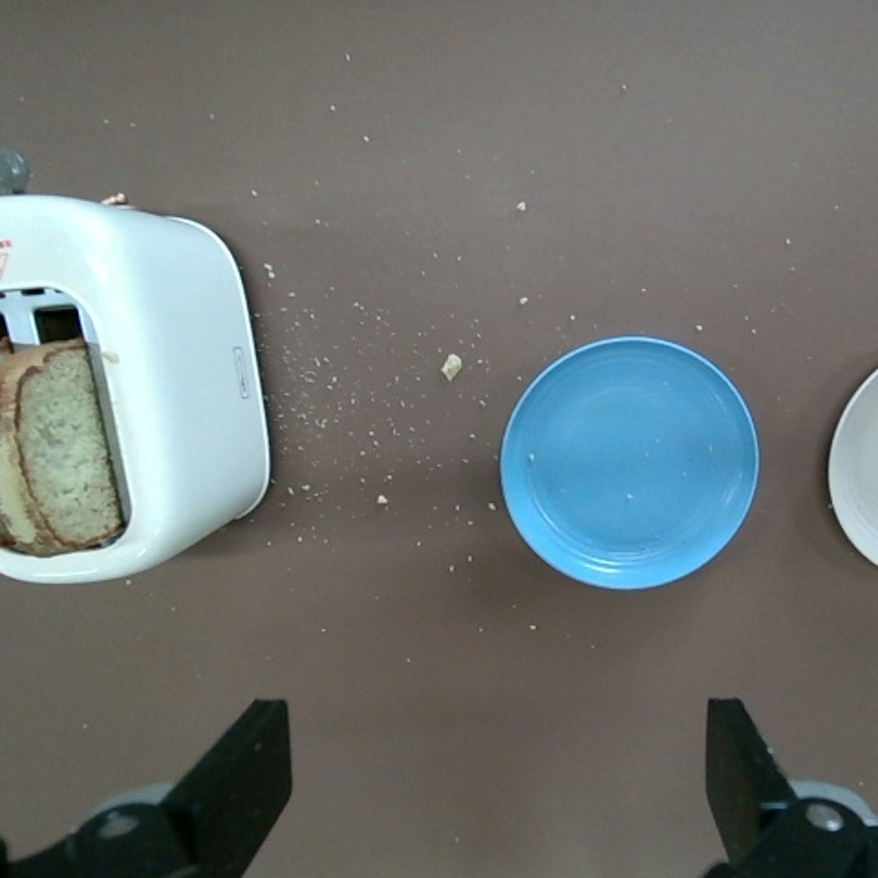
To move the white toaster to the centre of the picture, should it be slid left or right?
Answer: Right.
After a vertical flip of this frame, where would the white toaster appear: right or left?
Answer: Left.
